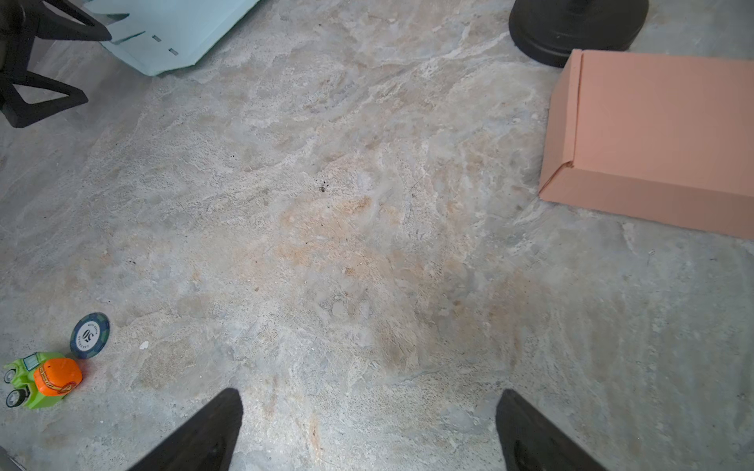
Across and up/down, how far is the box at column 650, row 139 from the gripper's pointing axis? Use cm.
Right by 20.4cm; up by 7.1cm.

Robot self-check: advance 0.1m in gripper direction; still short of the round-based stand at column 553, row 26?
Yes.

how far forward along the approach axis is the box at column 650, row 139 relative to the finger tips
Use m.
0.136m.

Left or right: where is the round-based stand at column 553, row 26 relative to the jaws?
Right.

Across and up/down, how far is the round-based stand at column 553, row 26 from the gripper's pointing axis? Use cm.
Right by 18.4cm; up by 15.4cm.

